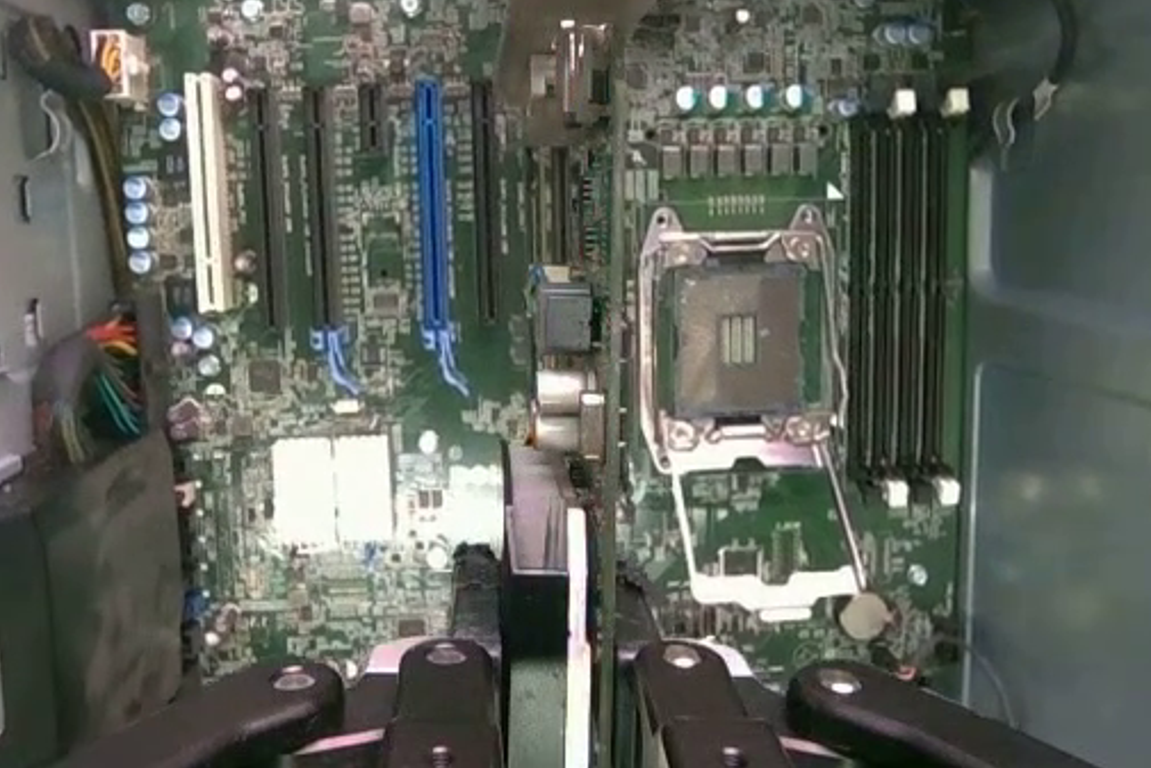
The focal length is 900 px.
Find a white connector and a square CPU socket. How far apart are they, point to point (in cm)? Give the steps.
White connector: at (199, 87), depth ≈ 32.0 cm
Square CPU socket: at (737, 311), depth ≈ 34.6 cm
Difference in the image plane ≈ 21.4 cm
Depth difference = 34.6 - 32.0 = 2.6 cm
Distance = √(difference in the image plane² + depth difference²) = √(21.4² + 2.6²) = 21.6 cm
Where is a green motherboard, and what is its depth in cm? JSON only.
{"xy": [336, 440], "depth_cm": 34.4}
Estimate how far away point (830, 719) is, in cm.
9.4
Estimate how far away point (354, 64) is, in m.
0.334
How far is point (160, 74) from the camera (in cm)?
33.1
